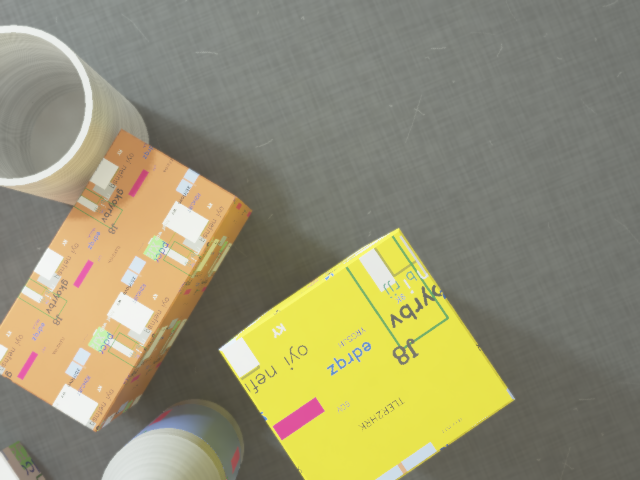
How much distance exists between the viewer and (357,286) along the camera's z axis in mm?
218

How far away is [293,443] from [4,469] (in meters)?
0.234

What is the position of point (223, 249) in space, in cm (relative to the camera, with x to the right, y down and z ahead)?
(-5.4, 0.5, 38.0)

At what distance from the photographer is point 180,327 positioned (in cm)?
39.2

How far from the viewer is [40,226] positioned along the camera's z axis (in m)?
0.402

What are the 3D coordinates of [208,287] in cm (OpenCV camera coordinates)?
(-6.6, 2.8, 40.1)

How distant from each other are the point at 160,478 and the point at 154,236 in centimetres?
11.1

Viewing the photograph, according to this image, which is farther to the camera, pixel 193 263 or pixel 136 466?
pixel 193 263

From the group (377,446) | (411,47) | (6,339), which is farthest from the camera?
(411,47)

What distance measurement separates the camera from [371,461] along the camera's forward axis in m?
0.215

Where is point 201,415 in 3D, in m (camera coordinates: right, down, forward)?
(-0.063, 0.093, 0.361)

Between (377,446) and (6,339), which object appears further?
(6,339)

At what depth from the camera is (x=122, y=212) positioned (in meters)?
0.327

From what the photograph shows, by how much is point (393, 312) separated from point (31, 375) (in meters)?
0.198

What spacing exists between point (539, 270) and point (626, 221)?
0.060 meters

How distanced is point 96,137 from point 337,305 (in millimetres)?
162

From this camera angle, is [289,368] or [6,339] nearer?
[289,368]

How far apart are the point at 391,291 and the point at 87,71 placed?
0.183m

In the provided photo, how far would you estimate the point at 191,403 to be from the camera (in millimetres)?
385

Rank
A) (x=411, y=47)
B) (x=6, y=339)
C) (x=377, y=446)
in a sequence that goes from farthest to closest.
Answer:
1. (x=411, y=47)
2. (x=6, y=339)
3. (x=377, y=446)

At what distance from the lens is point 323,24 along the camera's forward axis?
40.8 cm

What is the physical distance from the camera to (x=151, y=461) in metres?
0.298

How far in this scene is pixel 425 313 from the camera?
0.712 ft
